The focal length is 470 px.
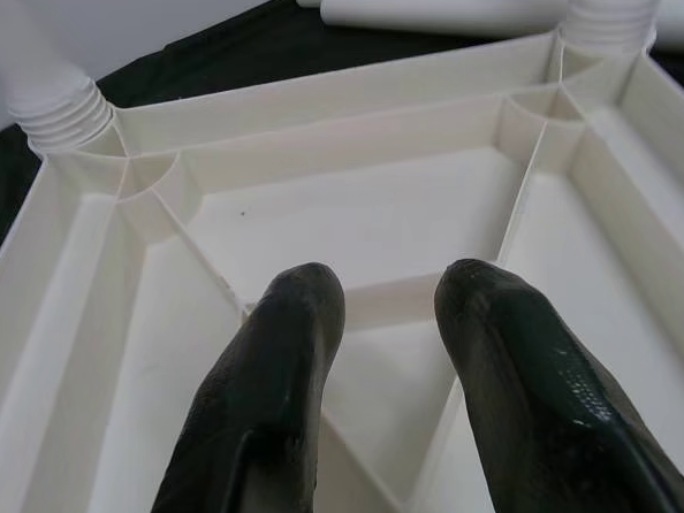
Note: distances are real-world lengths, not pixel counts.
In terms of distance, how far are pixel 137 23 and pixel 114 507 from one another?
1.103 ft

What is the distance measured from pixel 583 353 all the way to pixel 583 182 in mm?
151

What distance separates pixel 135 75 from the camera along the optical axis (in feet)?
1.210

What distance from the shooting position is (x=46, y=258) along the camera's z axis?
0.641ft

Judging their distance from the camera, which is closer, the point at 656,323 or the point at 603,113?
the point at 656,323

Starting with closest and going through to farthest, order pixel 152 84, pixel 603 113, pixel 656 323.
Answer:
1. pixel 656 323
2. pixel 603 113
3. pixel 152 84

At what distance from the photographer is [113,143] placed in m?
0.229

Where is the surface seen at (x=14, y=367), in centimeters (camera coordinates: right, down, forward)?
(-11.6, 3.9, 16.6)

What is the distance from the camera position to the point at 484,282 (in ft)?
0.265

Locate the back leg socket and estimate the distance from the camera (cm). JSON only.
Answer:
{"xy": [58, 110], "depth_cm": 21.7}

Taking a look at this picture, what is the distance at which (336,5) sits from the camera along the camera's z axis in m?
0.380

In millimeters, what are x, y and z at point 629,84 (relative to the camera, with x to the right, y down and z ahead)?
(129, -77, 206)

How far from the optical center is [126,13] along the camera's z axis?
0.341m

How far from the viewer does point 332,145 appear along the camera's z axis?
221mm

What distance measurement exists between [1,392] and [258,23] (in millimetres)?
351

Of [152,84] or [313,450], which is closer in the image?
[313,450]

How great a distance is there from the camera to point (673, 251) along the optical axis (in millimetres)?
150

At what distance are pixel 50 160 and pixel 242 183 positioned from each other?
9.1 cm
